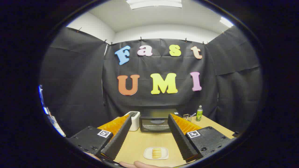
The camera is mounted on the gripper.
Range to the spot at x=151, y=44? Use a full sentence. From the look of it, the spot at x=151, y=44 is 107.8 cm from the camera.
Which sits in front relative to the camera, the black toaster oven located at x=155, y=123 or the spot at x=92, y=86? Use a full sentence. Looking at the black toaster oven located at x=155, y=123 and the spot at x=92, y=86, the camera sits closer to the black toaster oven located at x=155, y=123.
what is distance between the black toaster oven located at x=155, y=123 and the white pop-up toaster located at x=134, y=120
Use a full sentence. The white pop-up toaster located at x=134, y=120 lies at a distance from the black toaster oven located at x=155, y=123 of about 17.3 cm.
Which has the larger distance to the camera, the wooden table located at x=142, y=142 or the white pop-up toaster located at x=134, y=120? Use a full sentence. Between the wooden table located at x=142, y=142 and the white pop-up toaster located at x=134, y=120, the more distant from the lens is the white pop-up toaster.
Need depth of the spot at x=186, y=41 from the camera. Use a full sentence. In this image, the depth of the spot at x=186, y=41 is roughly 107.7 cm.
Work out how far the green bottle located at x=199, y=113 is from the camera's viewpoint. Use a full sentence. The range from the camera to the green bottle located at x=199, y=113 is 61.2 cm.
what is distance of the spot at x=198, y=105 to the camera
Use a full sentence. The spot at x=198, y=105 is at a depth of 88.4 cm.
